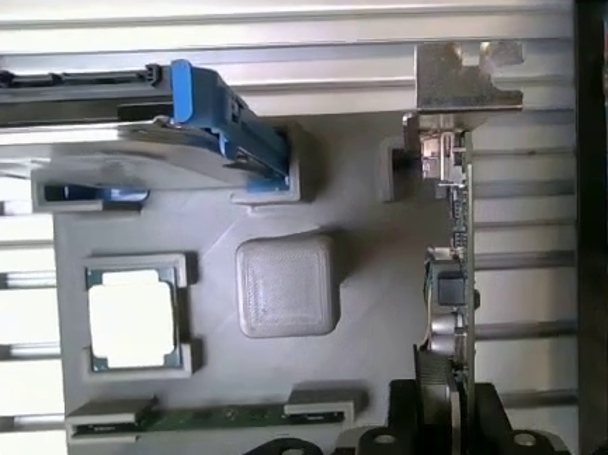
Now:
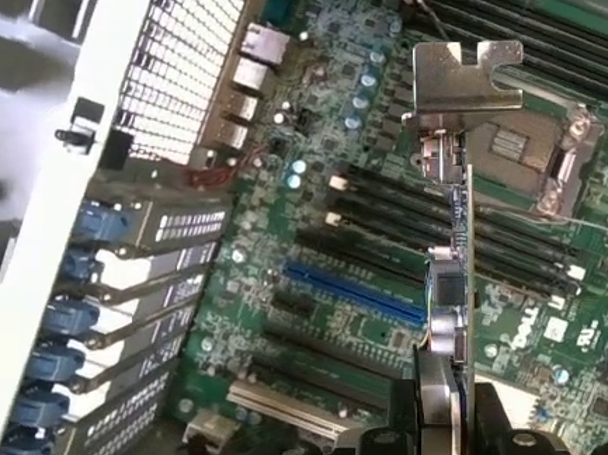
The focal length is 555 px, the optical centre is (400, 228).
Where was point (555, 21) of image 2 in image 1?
out of view
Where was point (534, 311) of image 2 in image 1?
out of view
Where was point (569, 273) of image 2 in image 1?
out of view
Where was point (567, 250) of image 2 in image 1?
out of view
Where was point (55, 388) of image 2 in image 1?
out of view
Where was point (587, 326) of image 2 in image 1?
out of view
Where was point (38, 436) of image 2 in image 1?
out of view
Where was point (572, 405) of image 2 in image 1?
out of view
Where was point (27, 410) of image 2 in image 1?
out of view
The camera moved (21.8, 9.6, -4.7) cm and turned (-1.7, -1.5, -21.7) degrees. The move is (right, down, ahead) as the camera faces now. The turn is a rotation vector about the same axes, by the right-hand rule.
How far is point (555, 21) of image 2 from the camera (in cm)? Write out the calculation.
Same point in image 1: out of view, so can't triangulate
Estimated depth: about 32.2 cm
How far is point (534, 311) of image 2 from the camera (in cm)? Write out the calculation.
Same point in image 1: out of view, so can't triangulate
Estimated depth: about 33.5 cm
